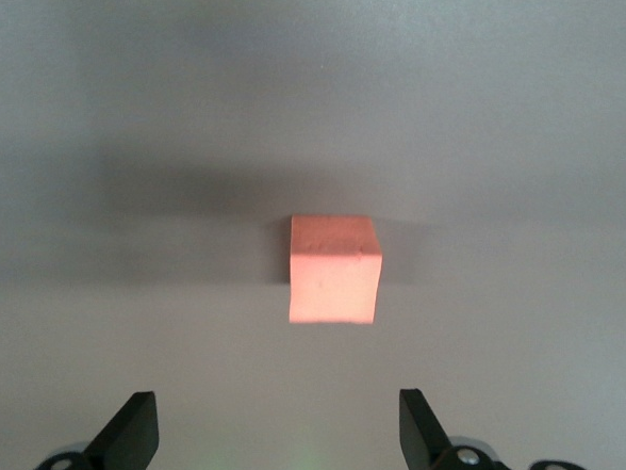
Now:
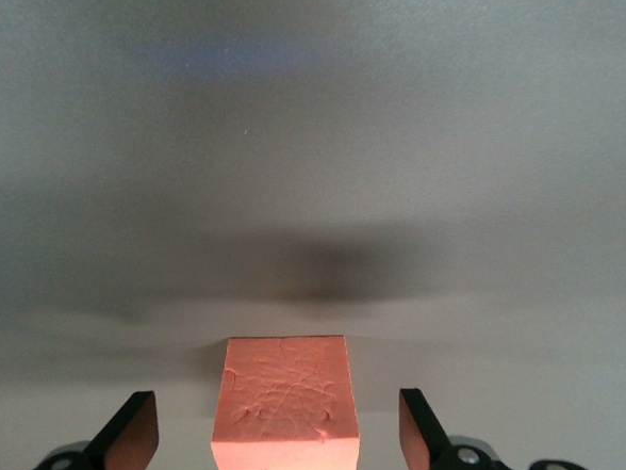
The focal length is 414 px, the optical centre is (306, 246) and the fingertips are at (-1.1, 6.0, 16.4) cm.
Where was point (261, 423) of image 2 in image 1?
[321, 249]
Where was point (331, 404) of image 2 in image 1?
[363, 243]
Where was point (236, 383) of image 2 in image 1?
[301, 234]
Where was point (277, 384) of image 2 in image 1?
[328, 234]
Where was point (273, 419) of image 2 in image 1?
[327, 248]
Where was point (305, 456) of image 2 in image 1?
[347, 272]
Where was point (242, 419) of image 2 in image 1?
[309, 247]
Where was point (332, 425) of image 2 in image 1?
[365, 250]
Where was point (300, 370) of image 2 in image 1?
[342, 229]
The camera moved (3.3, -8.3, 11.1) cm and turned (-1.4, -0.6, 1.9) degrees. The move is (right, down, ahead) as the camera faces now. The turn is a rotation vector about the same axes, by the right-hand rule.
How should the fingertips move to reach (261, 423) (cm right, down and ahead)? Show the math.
Same point in image 1: (321, 249)
Lens distortion: small
Corrected for the turn = (321, 249) rotated by (1.4, 0.6, -1.9) degrees = (325, 238)
Shift in y = 238 - 423 = -185 px
Pixels from centre = 238 - 246 = -8 px
Depth = (focal length * move down - pixels from centre * move ahead) / shift = (414 * (-8.3) - (-8) * 11.1) / (-185) = (-3436.2 - (-88.8)) / (-185) = -3347.4 / (-185) = 18.1 cm
Right of the camera = (x - centre x) * depth / focal length = (261 - 306) * 18.1 / 414 = -2.0 cm
Down from the camera = (y - centre y) * depth / focal length = (423 - 246) * 18.1 / 414 = 7.7 cm
Offset = (right, down, depth) - fingertips = (-2.0, 7.7, 18.1) - (-1.1, 6.0, 16.4) = (-0.9, 1.7, 1.7) cm
Between the fingers? no
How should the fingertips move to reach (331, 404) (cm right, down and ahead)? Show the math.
Same point in image 1: (363, 243)
Lens distortion: small
Corrected for the turn = (363, 243) rotated by (1.4, 0.6, -1.9) degrees = (367, 231)
Shift in y = 231 - 404 = -173 px
Pixels from centre = 231 - 246 = -15 px
Depth = (focal length * move down - pixels from centre * move ahead) / shift = (414 * (-8.3) - (-15) * 11.1) / (-173) = (-3436.2 - (-166.5)) / (-173) = -3269.7 / (-173) = 18.9 cm
Right of the camera = (x - centre x) * depth / focal length = (331 - 306) * 18.9 / 414 = 1.1 cm
Down from the camera = (y - centre y) * depth / focal length = (404 - 246) * 18.9 / 414 = 7.2 cm
Offset = (right, down, depth) - fingertips = (1.1, 7.2, 18.9) - (-1.1, 6.0, 16.4) = (2.2, 1.2, 2.5) cm
Between the fingers? no
